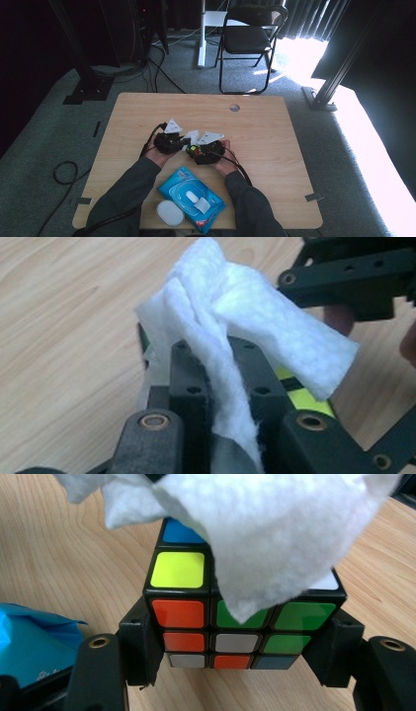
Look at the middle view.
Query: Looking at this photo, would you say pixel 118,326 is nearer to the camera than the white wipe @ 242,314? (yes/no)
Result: No
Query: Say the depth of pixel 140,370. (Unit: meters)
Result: 0.23m
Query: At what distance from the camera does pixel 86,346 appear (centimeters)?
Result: 23cm
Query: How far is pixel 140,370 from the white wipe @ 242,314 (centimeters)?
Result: 14cm
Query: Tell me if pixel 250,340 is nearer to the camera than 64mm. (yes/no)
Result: No
